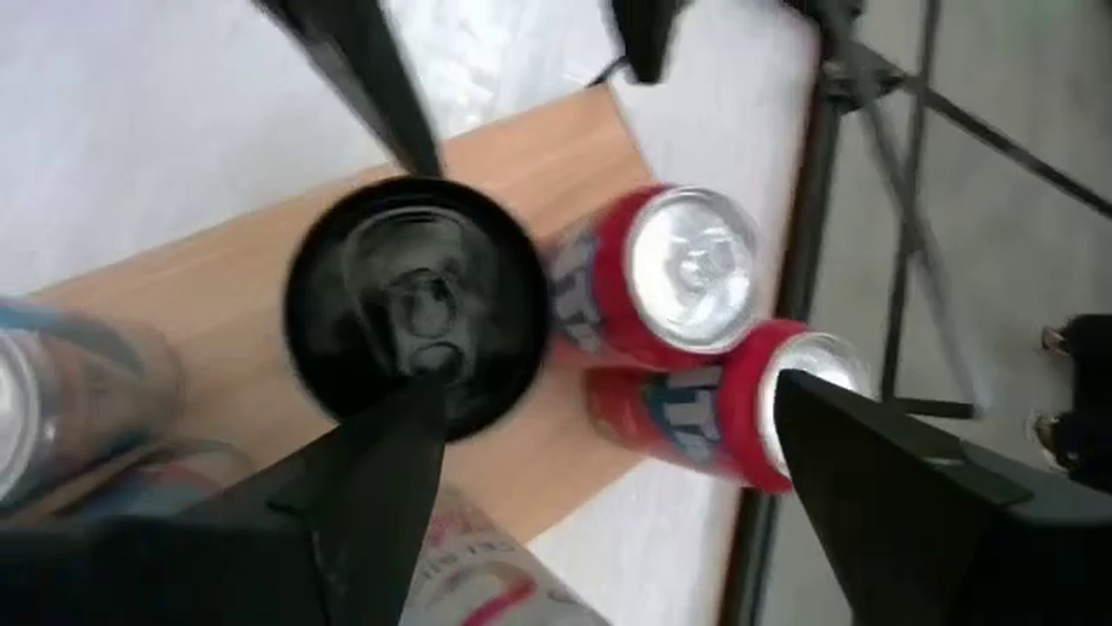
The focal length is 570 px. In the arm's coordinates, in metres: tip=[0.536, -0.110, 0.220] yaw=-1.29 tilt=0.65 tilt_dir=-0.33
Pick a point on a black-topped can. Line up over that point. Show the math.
Black-topped can: pixel (414, 287)
Where the gripper would land: (416, 405)
Gap right in the image ≈ -0.036 m
Gap up in the image ≈ 0.025 m
Image right, in the arm's axes = (cos(yaw), sin(yaw)) = (cos(-1.29), sin(-1.29)) = (0.277, -0.961)
Image up, in the arm's axes = (-sin(yaw), cos(yaw)) = (0.961, 0.277)
Move = gap right × image right + gap up × image up = -0.036 × (0.277, -0.961) + 0.025 × (0.961, 0.277) = (0.014, 0.042) m
Target = tip + move = (0.536, -0.110) + (0.014, 0.042) = (0.550, -0.068) m
Length of the move = √(0.014² + 0.042²) = 0.044 m
Already lined up (within 0.02 m)? 0.044 ≥ 0.02, so no
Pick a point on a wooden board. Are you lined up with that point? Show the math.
Wooden board: pixel (549, 159)
Where the gripper would land: (416, 405)
Gap right in the image ≈ 0.054 m
Gap up in the image ≈ 0.127 m
Image right, in the arm's axes = (cos(yaw), sin(yaw)) = (cos(-1.29), sin(-1.29)) = (0.277, -0.961)
Image up, in the arm's axes = (-sin(yaw), cos(yaw)) = (0.961, 0.277)
Move = gap right × image right + gap up × image up = 0.054 × (0.277, -0.961) + 0.127 × (0.961, 0.277) = (0.137, -0.017) m
Target = tip + move = (0.536, -0.110) + (0.137, -0.017) = (0.673, -0.127) m
Length of the move = √(0.137² + (-0.017)²) = 0.138 m
Lined up (within 0.02 m)? 0.138 ≥ 0.02, so no
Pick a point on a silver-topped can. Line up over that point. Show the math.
Silver-topped can: pixel (91, 371)
Where the gripper would land: (416, 405)
Gap right in the image ≈ -0.101 m
Gap up in the image ≈ 0.008 m
Image right, in the arm's axes = (cos(yaw), sin(yaw)) = (cos(-1.29), sin(-1.29)) = (0.277, -0.961)
Image up, in the arm's axes = (-sin(yaw), cos(yaw)) = (0.961, 0.277)
Move = gap right × image right + gap up × image up = -0.101 × (0.277, -0.961) + 0.008 × (0.961, 0.277) = (-0.020, 0.099) m
Target = tip + move = (0.536, -0.110) + (-0.020, 0.099) = (0.516, -0.011) m
Length of the move = √((-0.020)² + 0.099²) = 0.101 m
Already lined up (within 0.02 m)? 0.101 ≥ 0.02, so no
